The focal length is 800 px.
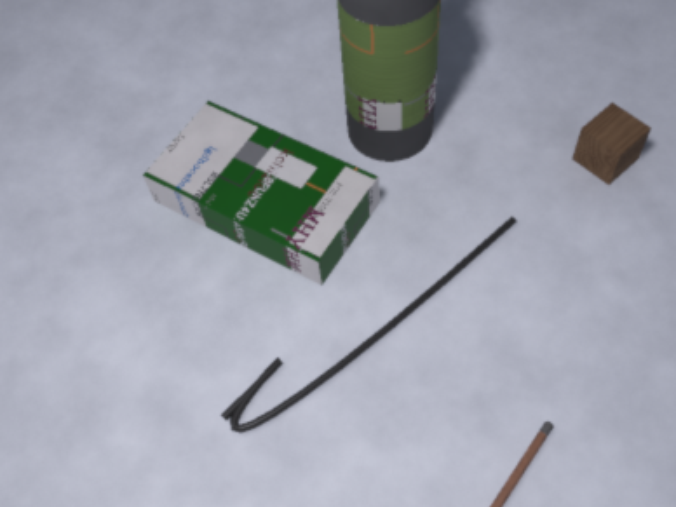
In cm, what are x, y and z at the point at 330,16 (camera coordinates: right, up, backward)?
(-0.7, 23.1, -79.4)

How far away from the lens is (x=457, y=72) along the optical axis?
0.745m

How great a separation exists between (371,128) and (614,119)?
19.7cm

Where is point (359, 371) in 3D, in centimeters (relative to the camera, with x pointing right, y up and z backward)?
(1.6, -8.9, -59.1)

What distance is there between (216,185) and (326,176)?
0.290ft

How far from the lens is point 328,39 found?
778 millimetres

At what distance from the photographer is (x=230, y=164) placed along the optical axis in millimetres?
655

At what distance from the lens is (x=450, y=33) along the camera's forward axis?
30.36 inches

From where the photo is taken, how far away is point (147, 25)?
803mm

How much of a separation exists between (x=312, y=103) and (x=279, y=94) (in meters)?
0.033

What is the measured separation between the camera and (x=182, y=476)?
1.828 ft

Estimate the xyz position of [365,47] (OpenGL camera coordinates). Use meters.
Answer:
(0.020, 0.150, -0.591)

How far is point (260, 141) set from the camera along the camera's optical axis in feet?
2.186

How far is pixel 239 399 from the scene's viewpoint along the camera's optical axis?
0.579 metres

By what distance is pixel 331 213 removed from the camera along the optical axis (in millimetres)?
623

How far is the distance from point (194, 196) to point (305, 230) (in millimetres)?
97
